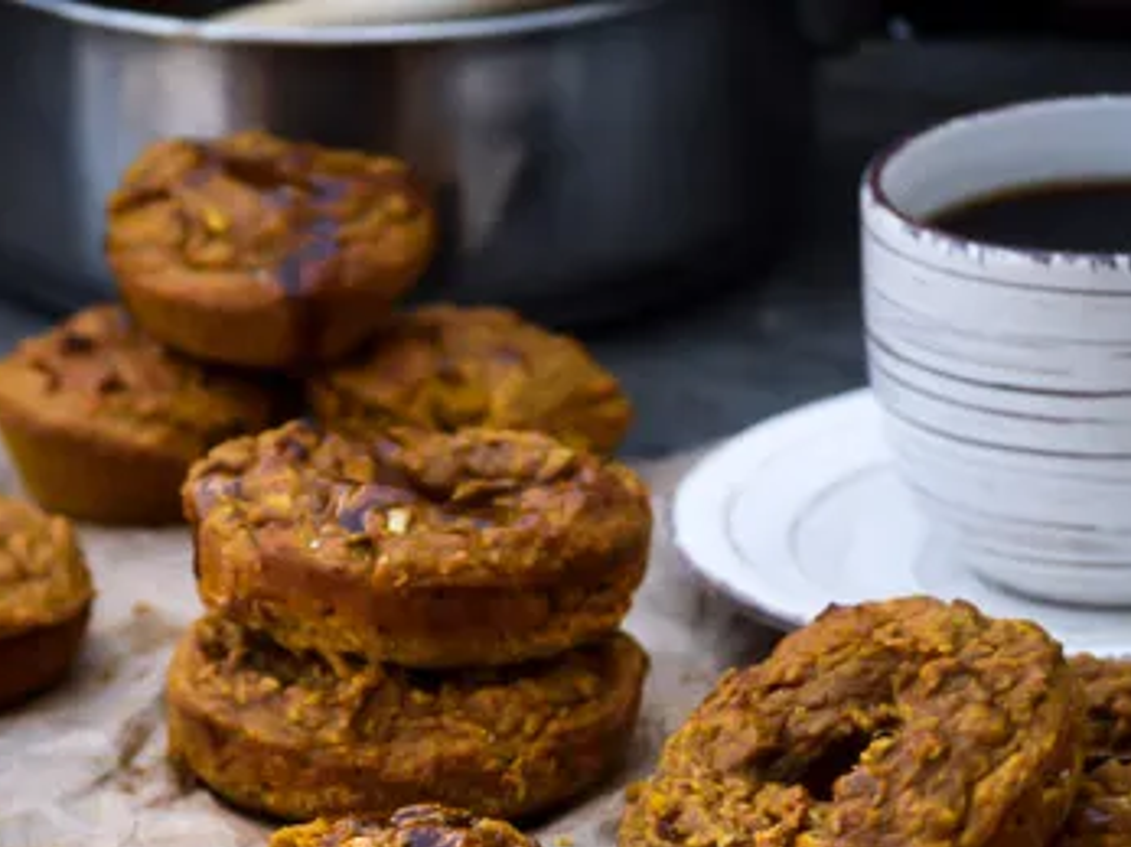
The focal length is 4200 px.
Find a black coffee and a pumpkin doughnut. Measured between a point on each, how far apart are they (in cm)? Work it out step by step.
Black coffee: at (1119, 216), depth ≈ 77.5 cm
Pumpkin doughnut: at (396, 728), depth ≈ 74.2 cm
Offset across the image ≈ 16.4 cm
Depth offset = 77.5 - 74.2 = 3.3 cm
Straight-line distance = sqrt(offset across the image^2 + depth offset^2) = sqrt(16.4^2 + 3.3^2) = 16.7 cm
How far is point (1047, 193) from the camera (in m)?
0.777
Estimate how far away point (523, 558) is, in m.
0.722
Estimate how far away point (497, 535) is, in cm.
72.1
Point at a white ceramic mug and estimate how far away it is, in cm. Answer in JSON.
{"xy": [1129, 356], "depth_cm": 73.5}
